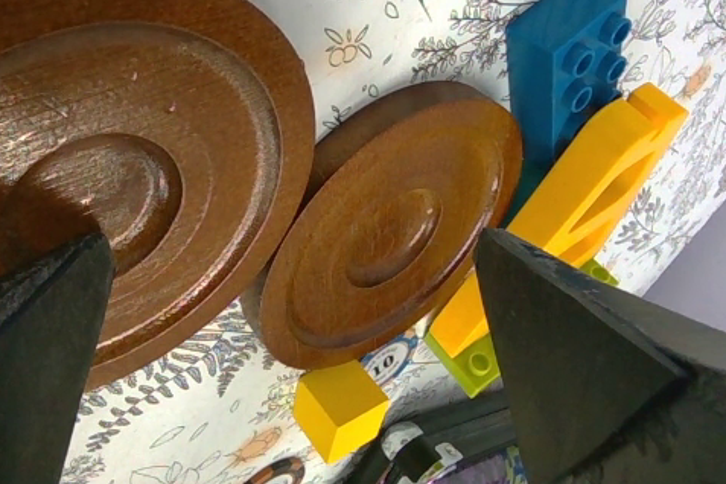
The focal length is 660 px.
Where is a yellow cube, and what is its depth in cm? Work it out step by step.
Location: (338, 407)
Edges: (303, 431), (374, 382)
Span in pixels = √((374 - 303)² + (431 - 382)²) = 86 px
Real span ≈ 3.4 cm
Distance from the camera = focal length · real span / span in pixels = 660 · 3.4 / 86 = 26.1 cm
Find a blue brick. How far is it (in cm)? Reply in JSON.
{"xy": [568, 34], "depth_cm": 19.3}
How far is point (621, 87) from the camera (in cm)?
27.3
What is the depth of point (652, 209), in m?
0.389
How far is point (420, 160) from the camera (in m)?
0.199
